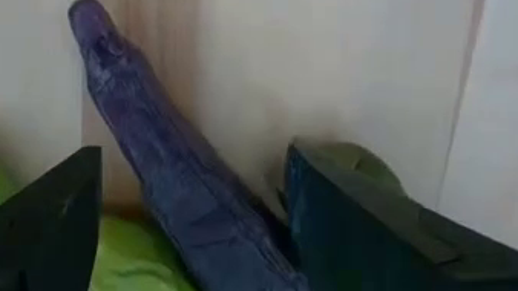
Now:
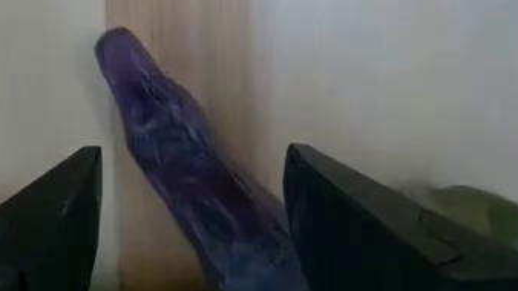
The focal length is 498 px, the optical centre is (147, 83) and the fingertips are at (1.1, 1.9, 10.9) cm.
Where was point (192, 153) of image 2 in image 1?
[137, 96]
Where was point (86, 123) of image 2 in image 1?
[61, 64]
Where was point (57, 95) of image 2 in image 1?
[39, 41]
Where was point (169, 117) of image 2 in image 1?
[120, 69]
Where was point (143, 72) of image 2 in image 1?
[103, 34]
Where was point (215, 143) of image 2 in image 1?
[157, 91]
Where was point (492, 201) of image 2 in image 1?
[364, 155]
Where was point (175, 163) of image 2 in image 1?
[122, 101]
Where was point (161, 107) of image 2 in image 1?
[114, 62]
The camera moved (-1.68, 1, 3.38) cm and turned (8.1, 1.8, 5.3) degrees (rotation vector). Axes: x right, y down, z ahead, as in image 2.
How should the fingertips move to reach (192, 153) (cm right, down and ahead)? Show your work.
Match in image 1: (137, 96)
Lens distortion: small
With the camera's turn undone = (137, 96) rotated by (-8.1, -1.8, -5.3) degrees = (126, 169)
Disparity in x = 126 − 192 = -66 px
Pixels from centre = 126 − 147 = -21 px
Depth = (focal length × move right − pixels from centre × move ahead) ÷ disparity = (498 × (-1.68) − (-21) × 3.38) ÷ (-66) = (-836.64 − (-70.98)) ÷ (-66) = -765.66 ÷ (-66) = 11.6 cm
Right of the camera = (x − centre x) × depth ÷ focal length = (192 − 147) × 11.6 ÷ 498 = 1.0 cm
Down from the camera = (y − centre y) × depth ÷ focal length = (153 − 83) × 11.6 ÷ 498 = 1.6 cm
Offset = (right, down, depth) − fingertips = (1.0, 1.6, 11.6) − (1.1, 1.9, 10.9) = (-0.1, -0.3, 0.7) cm
Between the fingers? maybe
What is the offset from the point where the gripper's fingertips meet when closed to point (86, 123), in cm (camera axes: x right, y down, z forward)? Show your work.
Match in image 1: (61, 64)
Lens distortion: small
With the camera's turn undone = (61, 64) rotated by (-8.1, -1.8, -5.3) degrees = (46, 143)
Disparity in x = 46 − 86 = -40 px
Pixels from centre = 46 − 147 = -101 px
Depth = (focal length × move right − pixels from centre × move ahead) ÷ disparity = (498 × (-1.68) − (-101) × 3.38) ÷ (-40) = (-836.64 − (-341.38)) ÷ (-40) = -495.26 ÷ (-40) = 12.4 cm
Right of the camera = (x − centre x) × depth ÷ focal length = (86 − 147) × 12.4 ÷ 498 = -1.5 cm
Down from the camera = (y − centre y) × depth ÷ focal length = (123 − 83) × 12.4 ÷ 498 = 1.0 cm
Offset = (right, down, depth) − fingertips = (-1.5, 1.0, 12.4) − (1.1, 1.9, 10.9) = (-2.6, -0.9, 1.5) cm
Between the fingers? no
